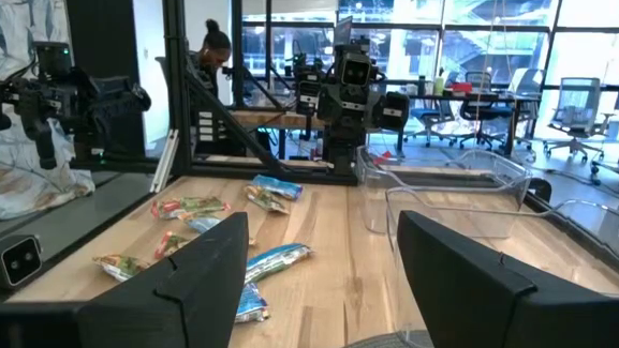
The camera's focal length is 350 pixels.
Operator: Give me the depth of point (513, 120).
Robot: 421.4 cm
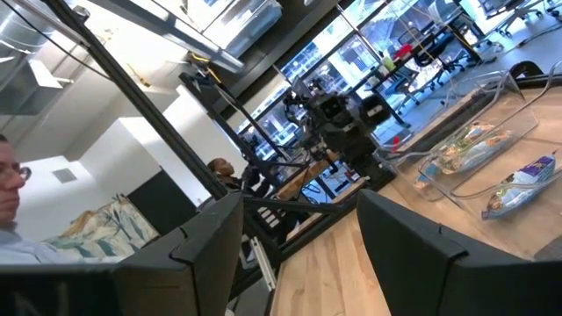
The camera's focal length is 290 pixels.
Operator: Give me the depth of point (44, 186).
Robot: 299.2 cm
